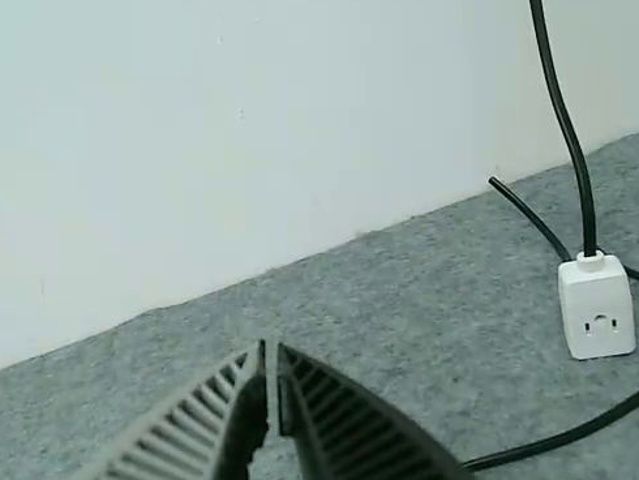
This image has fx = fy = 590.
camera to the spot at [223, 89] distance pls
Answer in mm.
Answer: around 431 mm
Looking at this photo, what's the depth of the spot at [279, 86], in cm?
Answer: around 43.8 cm
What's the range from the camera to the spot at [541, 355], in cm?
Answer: around 30.7 cm
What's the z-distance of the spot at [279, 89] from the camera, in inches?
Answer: around 17.3 in
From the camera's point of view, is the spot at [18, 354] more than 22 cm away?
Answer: yes
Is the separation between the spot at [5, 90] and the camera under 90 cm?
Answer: yes
